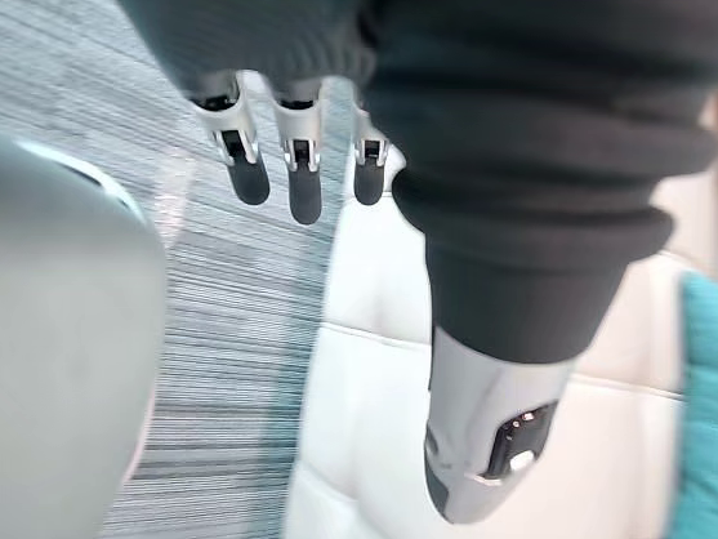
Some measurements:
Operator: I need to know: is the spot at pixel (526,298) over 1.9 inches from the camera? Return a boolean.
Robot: true
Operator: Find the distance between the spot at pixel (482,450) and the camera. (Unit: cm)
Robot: 8.0 centimetres
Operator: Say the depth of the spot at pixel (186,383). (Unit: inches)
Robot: 21.4 inches
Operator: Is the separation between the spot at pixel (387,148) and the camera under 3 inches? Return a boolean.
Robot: false
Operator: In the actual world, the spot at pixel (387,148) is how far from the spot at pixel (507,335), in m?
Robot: 0.103 metres
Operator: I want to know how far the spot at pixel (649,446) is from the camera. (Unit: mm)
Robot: 434 millimetres
